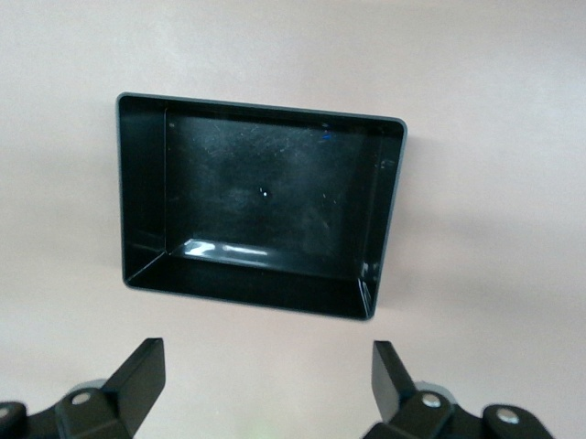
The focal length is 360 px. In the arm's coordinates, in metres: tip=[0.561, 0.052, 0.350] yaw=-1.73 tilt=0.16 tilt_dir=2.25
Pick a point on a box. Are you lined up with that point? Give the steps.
Box: at (380, 220)
Where the gripper would land: (312, 204)
Gap right in the image: about 0.090 m
Gap up in the image: about -0.010 m
Image right, in the arm's axes = (cos(yaw), sin(yaw)) = (cos(-1.73), sin(-1.73)) = (-0.159, -0.987)
Image up, in the arm's axes = (-sin(yaw), cos(yaw)) = (0.987, -0.159)
Move = gap right * image right + gap up * image up = 0.090 * (-0.159, -0.987) + (-0.010) * (0.987, -0.159) = (-0.024, -0.087) m
New position = tip + move = (0.561, 0.052) + (-0.024, -0.087) = (0.537, -0.035) m
Length of the move = sqrt((-0.024)^2 + (-0.087)^2) = 0.090 m
Lined up (within 0.02 m)? 0.090 >= 0.02, so no
